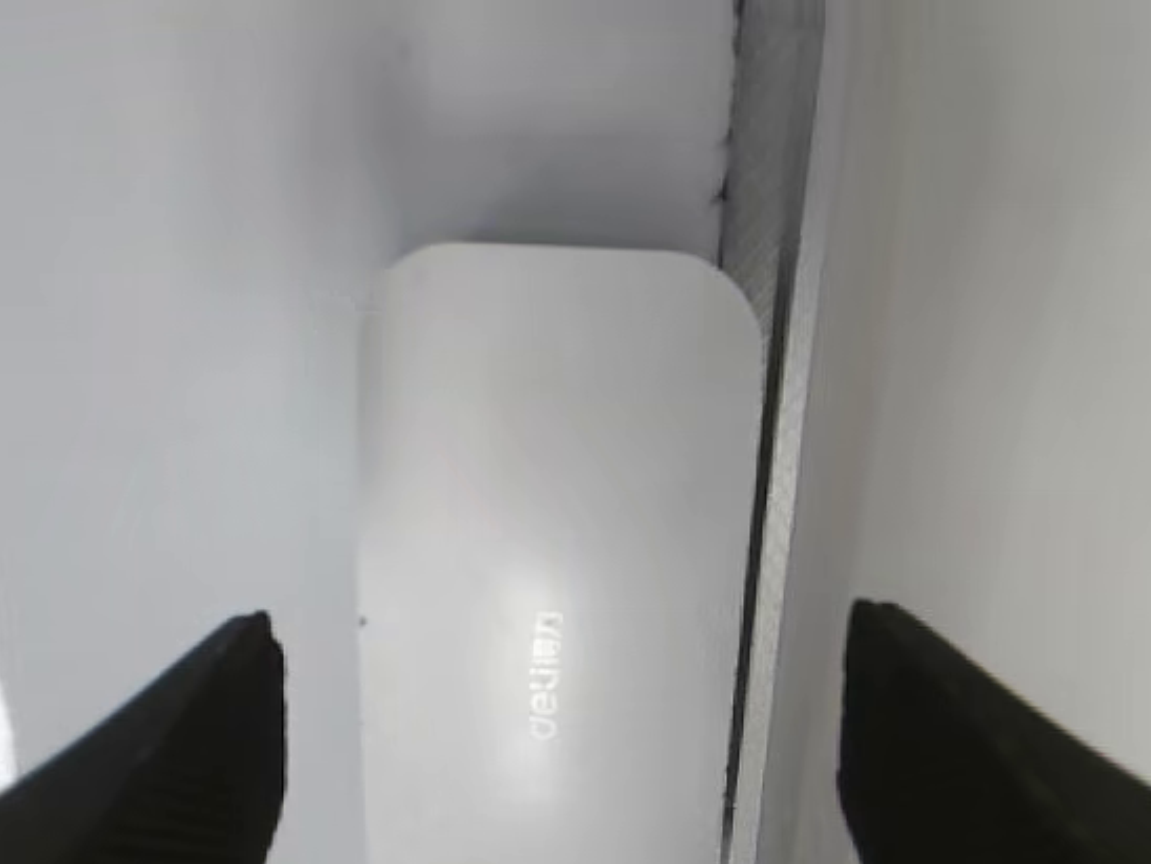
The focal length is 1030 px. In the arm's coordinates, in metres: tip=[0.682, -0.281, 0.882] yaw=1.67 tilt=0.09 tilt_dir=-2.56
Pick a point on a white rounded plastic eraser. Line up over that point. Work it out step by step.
White rounded plastic eraser: pixel (559, 429)
Going straight down, the gripper lands at: (564, 530)
Error right in the picture ≈ -0.001 m
Error up in the picture ≈ 0.016 m
Picture right, in the arm's axes = (cos(yaw), sin(yaw)) = (cos(1.67), sin(1.67)) = (-0.099, 0.995)
Picture up, in the arm's axes = (-sin(yaw), cos(yaw)) = (-0.995, -0.099)
Move = error right × picture right + error up × picture up = -0.001 × (-0.099, 0.995) + 0.016 × (-0.995, -0.099) = (-0.016, -0.003) m
Target = tip + move = (0.682, -0.281) + (-0.016, -0.003) = (0.666, -0.284) m
Length of the move = √((-0.016)² + (-0.003)²) = 0.016 m
Lined up before moving (within 0.02 m)? 0.016 < 0.02, so yes
